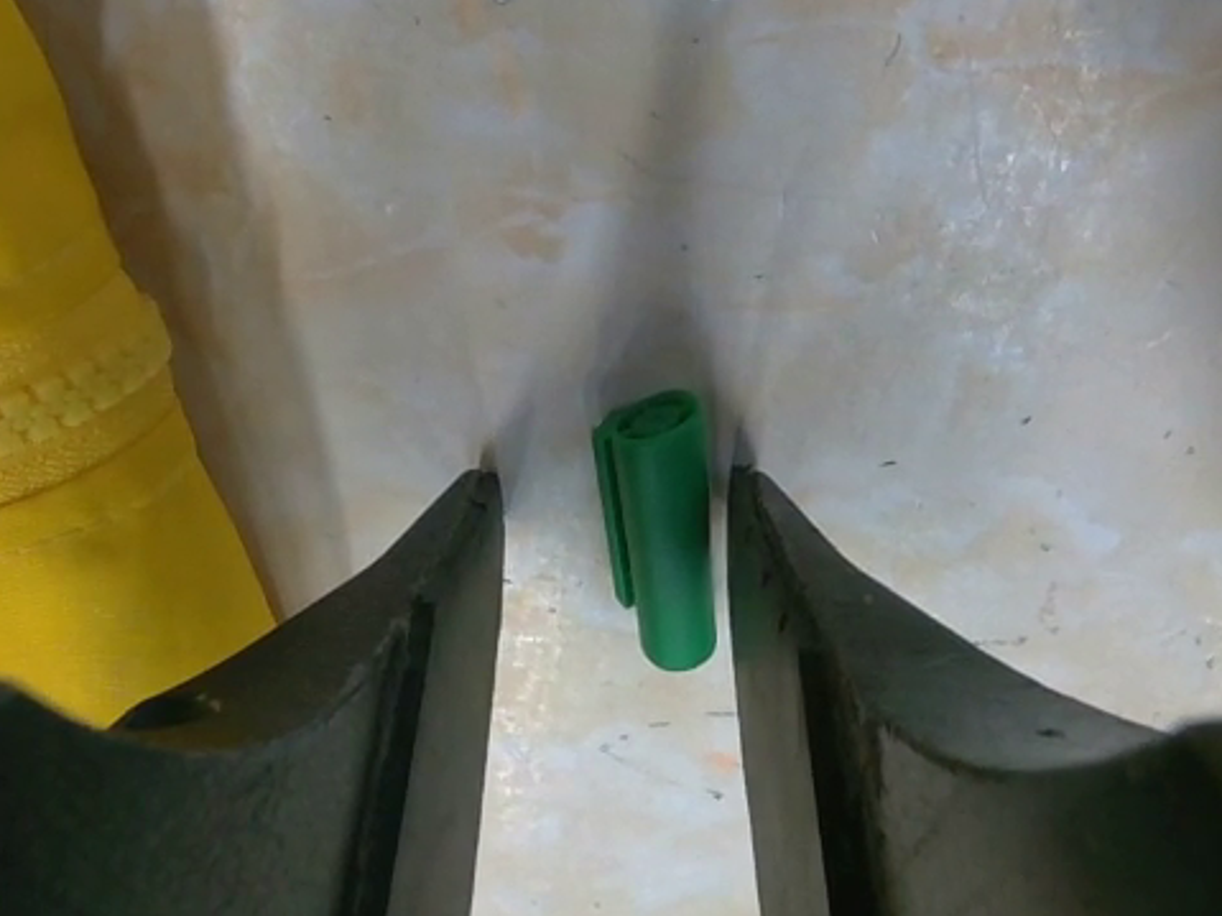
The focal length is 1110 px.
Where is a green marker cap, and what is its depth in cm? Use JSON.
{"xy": [656, 529], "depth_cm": 14.2}
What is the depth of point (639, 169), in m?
0.128
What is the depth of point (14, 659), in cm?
12.3
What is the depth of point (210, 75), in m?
0.124
